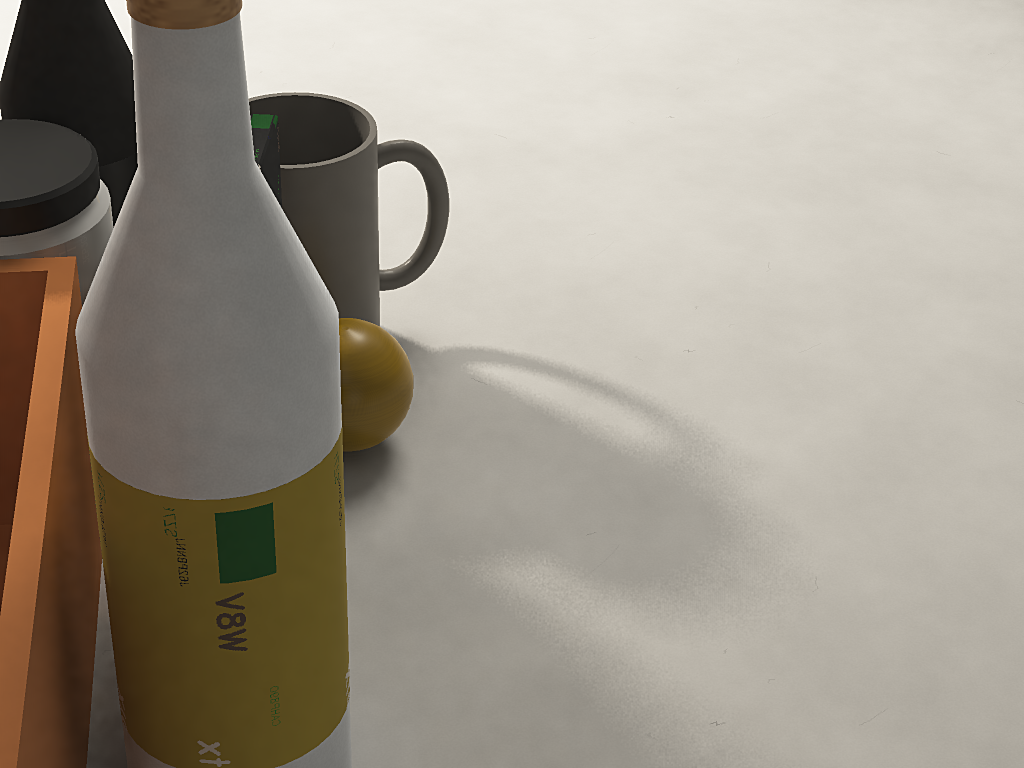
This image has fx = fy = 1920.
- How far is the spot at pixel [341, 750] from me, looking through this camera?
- around 63.7 centimetres
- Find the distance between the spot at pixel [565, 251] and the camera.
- around 97.0 centimetres
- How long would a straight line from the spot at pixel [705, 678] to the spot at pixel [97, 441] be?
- around 26.3 centimetres
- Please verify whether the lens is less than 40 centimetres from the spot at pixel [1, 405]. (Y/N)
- N
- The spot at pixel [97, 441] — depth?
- around 55.5 centimetres
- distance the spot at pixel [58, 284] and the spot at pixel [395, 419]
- around 16.4 centimetres
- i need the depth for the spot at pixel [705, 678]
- around 71.0 centimetres
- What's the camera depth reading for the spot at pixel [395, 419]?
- around 80.3 centimetres
